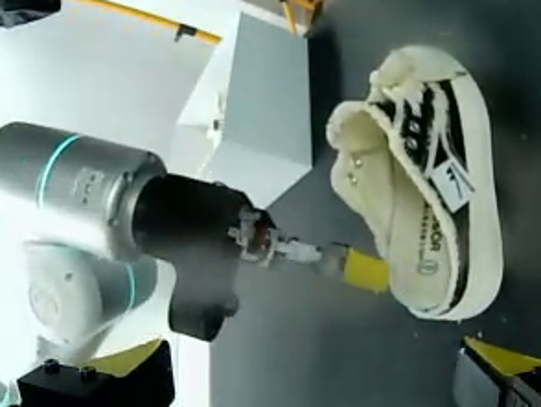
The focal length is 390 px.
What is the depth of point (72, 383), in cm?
6.7
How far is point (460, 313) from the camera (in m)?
0.266
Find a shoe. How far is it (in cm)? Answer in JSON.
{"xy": [414, 170], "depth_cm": 26.4}
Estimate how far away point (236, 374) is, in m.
0.642
